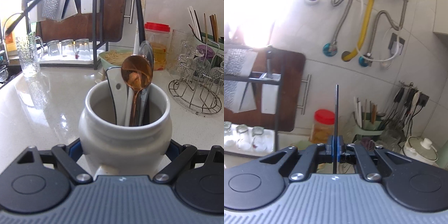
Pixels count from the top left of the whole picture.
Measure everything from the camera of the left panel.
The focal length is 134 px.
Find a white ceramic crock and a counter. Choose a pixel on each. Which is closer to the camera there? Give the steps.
White ceramic crock: pixel (125, 132), depth ≈ 7.6 cm
Counter: pixel (48, 107), depth ≈ 28.3 cm
Depths: 7.6 < 28.3
Answer: white ceramic crock
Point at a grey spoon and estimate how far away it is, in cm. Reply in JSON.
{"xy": [146, 50], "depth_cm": 10.3}
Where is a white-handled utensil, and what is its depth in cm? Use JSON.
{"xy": [117, 85], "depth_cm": 10.8}
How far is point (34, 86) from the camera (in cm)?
34.9
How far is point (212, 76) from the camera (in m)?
0.328
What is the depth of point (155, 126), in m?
0.080
